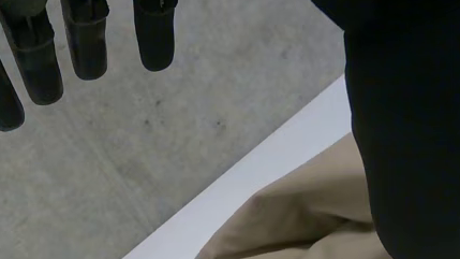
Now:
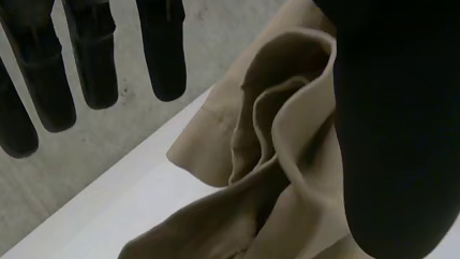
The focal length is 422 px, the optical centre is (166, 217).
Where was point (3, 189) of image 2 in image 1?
[120, 208]
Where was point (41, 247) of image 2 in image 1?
[153, 258]
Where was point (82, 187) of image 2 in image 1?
[180, 206]
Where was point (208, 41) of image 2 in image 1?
[290, 76]
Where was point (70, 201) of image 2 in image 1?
[171, 218]
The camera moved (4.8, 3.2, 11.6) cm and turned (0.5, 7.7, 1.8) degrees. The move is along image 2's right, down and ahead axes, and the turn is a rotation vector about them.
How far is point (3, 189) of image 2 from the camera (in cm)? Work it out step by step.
Same point in image 1: (120, 208)
Lens distortion: small
Corrected for the turn = (120, 208) rotated by (-0.5, -7.7, -1.8) degrees = (61, 214)
Disparity in x = 61 - 3 = 58 px
Pixels from centre = 61 - 166 = -105 px
Depth = (focal length * move right - pixels from centre * move ahead) / disparity = (422 * 4.8 - (-105) * 11.6) / 58 = (2025.6 - (-1218)) / 58 = 3243.6 / 58 = 55.9 cm
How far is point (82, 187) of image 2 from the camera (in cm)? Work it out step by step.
Same point in image 1: (180, 206)
Lens distortion: small
Corrected for the turn = (180, 206) rotated by (-0.5, -7.7, -1.8) degrees = (123, 210)
Disparity in x = 123 - 82 = 41 px
Pixels from centre = 123 - 166 = -43 px
Depth = (focal length * move right - pixels from centre * move ahead) / disparity = (422 * 4.8 - (-43) * 11.6) / 41 = (2025.6 - (-498.8)) / 41 = 2524.4 / 41 = 61.6 cm
